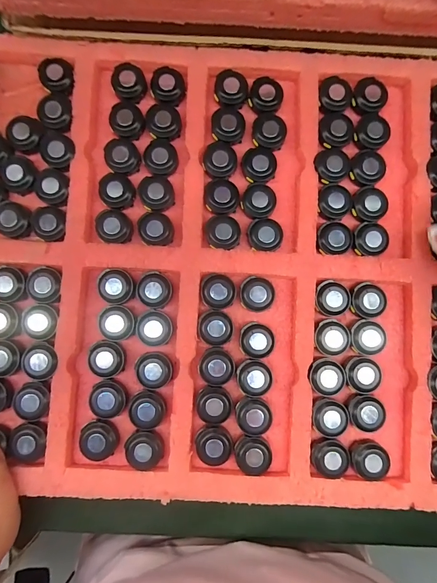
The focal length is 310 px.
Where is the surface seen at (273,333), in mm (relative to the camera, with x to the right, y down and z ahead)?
(47, 36, 266)

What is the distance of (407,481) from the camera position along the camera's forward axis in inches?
9.94

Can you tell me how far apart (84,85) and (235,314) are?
0.775 feet

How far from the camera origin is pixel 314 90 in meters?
0.267

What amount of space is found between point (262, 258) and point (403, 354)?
14.9 centimetres

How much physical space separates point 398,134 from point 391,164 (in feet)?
0.091

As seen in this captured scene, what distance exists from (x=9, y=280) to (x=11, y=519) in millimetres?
186

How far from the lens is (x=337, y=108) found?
0.270m

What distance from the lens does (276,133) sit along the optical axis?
0.877ft

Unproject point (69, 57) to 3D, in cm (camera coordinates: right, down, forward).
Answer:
(-12.7, -19.9, 26.1)

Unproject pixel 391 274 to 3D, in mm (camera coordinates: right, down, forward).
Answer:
(148, -15, 262)

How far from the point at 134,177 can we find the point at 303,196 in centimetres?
14.8

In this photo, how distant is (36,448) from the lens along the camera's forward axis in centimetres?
24.4

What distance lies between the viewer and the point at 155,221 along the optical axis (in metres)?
0.259

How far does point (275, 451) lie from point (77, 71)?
36.4 centimetres

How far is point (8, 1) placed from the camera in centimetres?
23.0

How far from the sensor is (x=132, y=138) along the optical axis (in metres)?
0.270

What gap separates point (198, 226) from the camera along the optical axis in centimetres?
26.0
